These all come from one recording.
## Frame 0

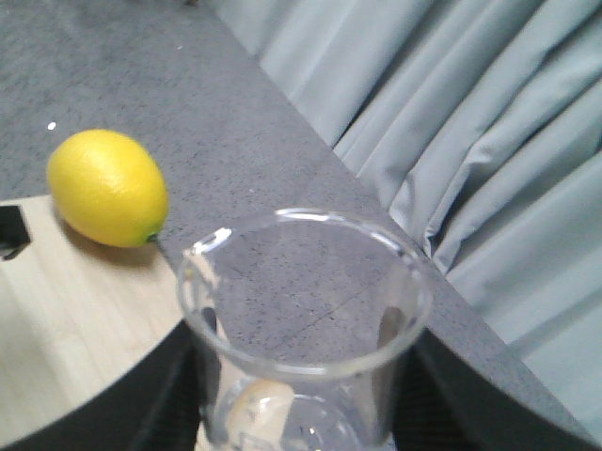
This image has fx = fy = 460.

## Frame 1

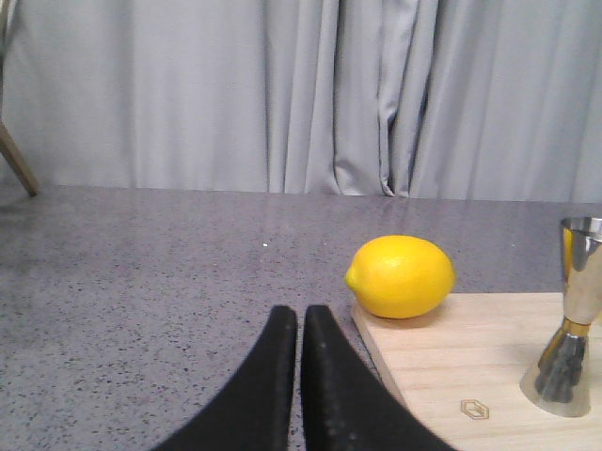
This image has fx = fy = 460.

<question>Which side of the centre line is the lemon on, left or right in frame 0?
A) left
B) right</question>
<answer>A</answer>
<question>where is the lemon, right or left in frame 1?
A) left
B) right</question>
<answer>B</answer>
